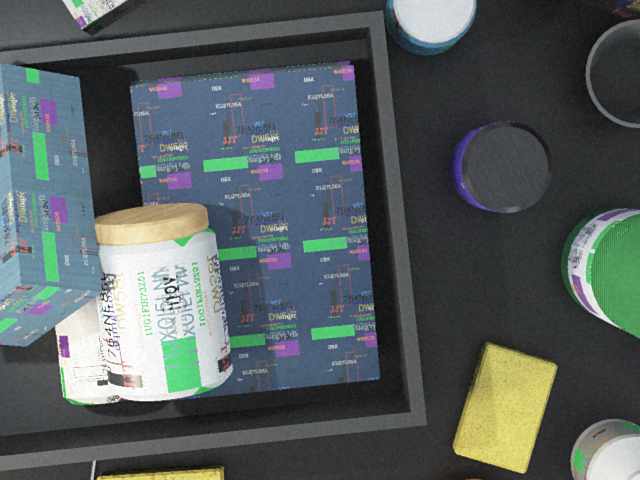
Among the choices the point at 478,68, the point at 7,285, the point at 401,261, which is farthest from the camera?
the point at 478,68

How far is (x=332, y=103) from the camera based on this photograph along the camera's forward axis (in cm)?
132.0

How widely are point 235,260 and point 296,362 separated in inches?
3.56

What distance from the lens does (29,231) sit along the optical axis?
4.038 ft

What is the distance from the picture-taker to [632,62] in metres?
1.42

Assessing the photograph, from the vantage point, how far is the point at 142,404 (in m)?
1.43

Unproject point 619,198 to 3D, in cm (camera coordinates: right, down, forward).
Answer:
(23.5, -3.3, 142.7)

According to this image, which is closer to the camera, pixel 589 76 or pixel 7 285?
pixel 7 285

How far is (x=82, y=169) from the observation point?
1.28 m

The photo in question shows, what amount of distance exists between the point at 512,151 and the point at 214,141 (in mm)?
215

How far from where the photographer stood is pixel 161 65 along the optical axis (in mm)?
1420

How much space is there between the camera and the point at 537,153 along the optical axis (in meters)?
1.30

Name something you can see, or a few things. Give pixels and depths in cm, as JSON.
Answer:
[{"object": "sponge", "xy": [504, 407], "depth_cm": 140.0}, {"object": "box", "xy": [43, 204], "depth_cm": 124.6}]

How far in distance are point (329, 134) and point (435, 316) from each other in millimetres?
193

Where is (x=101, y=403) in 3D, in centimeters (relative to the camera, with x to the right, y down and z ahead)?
(-16.4, 12.3, 136.6)

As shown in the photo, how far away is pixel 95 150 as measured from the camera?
1.42 meters

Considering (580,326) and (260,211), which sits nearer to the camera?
(260,211)

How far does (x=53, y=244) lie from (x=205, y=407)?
0.814ft
